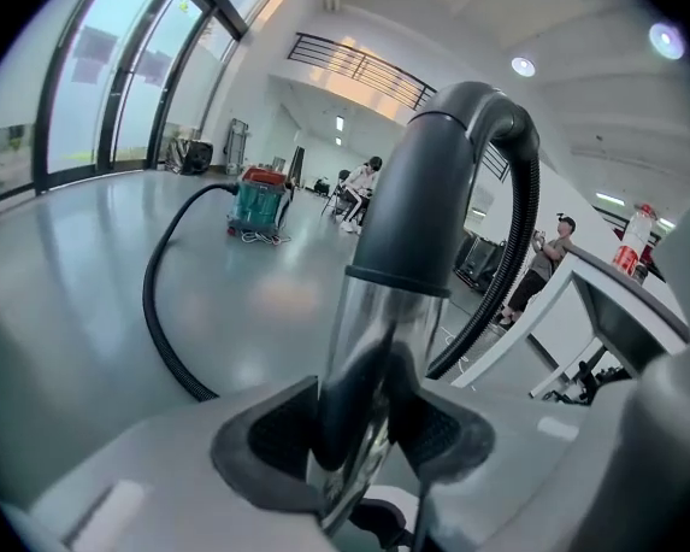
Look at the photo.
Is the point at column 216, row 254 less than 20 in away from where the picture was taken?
no
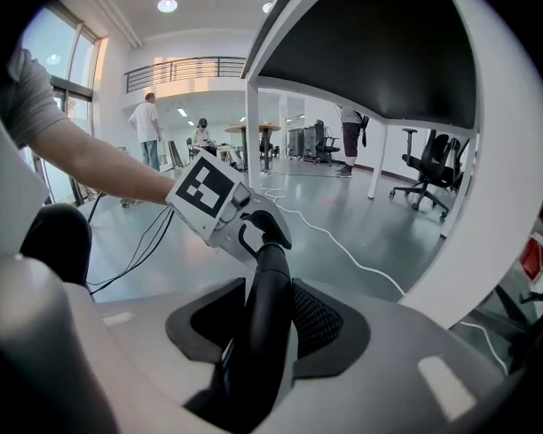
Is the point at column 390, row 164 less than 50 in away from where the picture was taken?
no
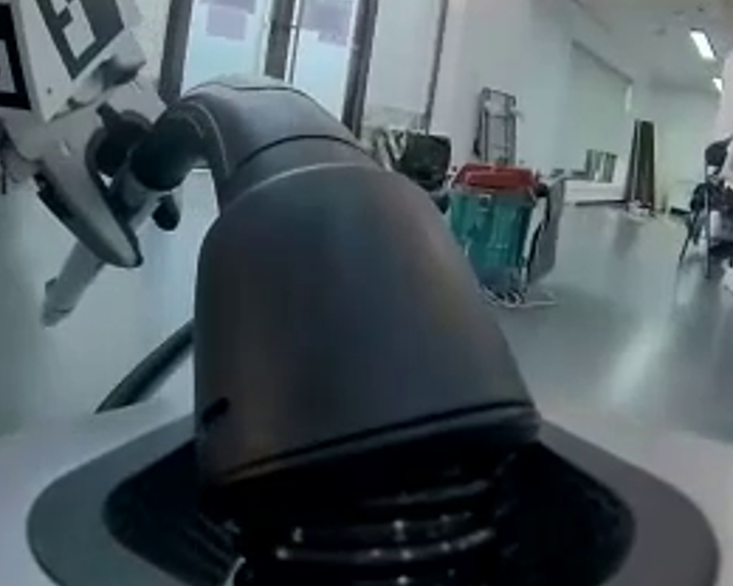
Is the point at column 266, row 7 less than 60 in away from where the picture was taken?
no
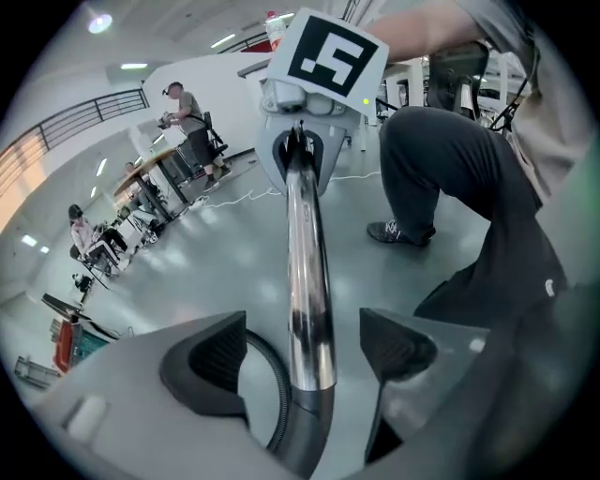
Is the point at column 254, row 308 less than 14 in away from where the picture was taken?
no
